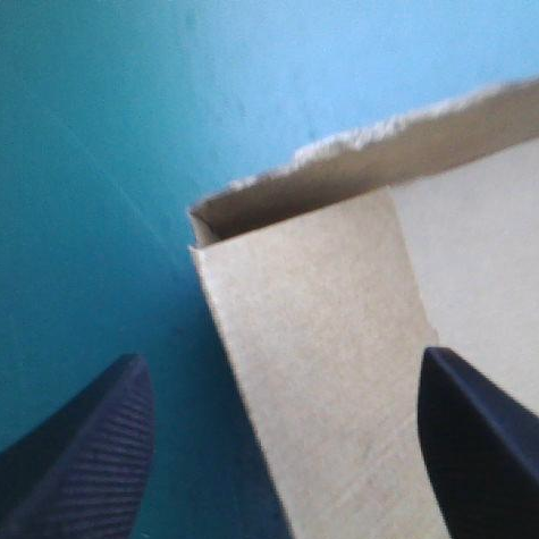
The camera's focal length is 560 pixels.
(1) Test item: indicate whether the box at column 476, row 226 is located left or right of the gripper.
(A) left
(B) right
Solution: B
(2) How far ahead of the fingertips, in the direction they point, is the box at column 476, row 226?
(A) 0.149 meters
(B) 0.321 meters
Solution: A
